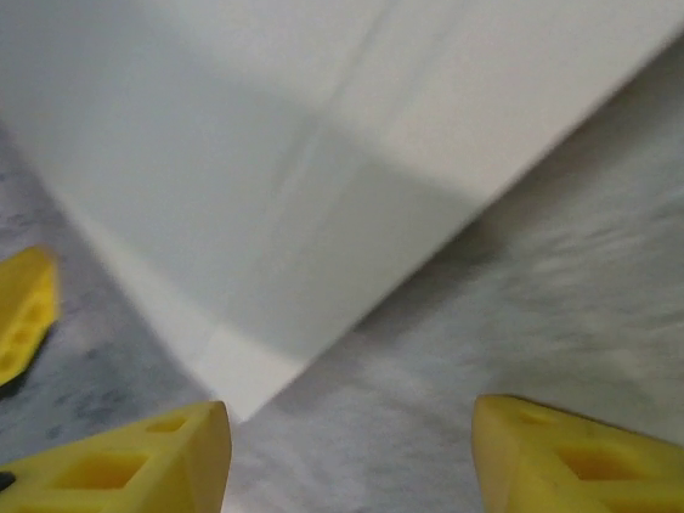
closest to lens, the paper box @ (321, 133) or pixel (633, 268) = pixel (633, 268)
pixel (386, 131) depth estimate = 8 centimetres
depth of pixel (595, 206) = 6 centimetres
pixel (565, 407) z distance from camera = 8 centimetres
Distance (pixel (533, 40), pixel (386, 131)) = 3 centimetres
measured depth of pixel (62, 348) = 54 centimetres
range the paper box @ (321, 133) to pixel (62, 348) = 56 centimetres
